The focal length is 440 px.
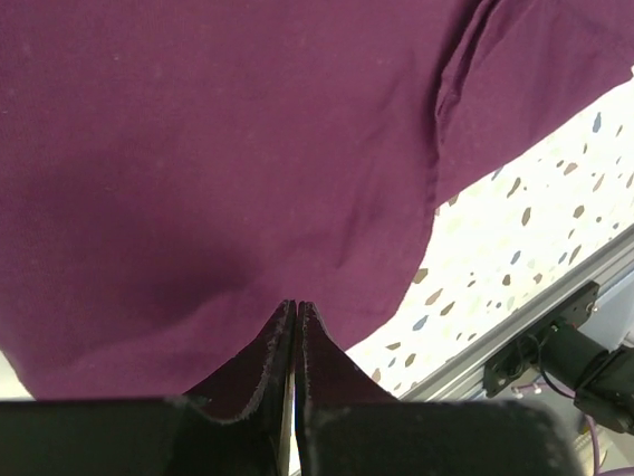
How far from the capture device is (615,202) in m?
0.48

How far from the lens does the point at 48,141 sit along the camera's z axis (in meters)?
0.14

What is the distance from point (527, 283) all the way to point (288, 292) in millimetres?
336

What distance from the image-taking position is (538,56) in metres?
0.26

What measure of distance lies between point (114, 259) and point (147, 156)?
4.0 cm

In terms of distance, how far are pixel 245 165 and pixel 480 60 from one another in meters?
0.14

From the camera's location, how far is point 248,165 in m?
0.18

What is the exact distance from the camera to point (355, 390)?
0.08 m

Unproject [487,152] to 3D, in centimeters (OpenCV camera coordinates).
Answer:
(10.5, -5.3, 26.5)

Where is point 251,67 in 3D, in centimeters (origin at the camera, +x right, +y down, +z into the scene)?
(-2.4, -6.3, 16.1)

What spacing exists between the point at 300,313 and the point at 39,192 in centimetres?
9.2

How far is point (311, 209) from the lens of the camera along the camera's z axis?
0.21m

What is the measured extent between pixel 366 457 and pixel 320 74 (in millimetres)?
169

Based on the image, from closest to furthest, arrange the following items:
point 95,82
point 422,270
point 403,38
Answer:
point 95,82, point 403,38, point 422,270

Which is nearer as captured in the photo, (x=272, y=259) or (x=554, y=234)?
(x=272, y=259)

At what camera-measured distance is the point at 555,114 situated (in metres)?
0.29

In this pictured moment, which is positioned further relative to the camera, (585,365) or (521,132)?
(585,365)

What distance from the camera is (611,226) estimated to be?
51.2cm

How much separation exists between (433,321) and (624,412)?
0.740ft

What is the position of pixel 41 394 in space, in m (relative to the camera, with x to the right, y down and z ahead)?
(-0.104, 0.059, 0.164)

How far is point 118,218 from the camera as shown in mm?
156

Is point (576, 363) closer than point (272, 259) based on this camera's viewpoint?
No

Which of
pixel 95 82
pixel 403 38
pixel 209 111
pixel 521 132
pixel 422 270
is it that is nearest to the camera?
pixel 95 82
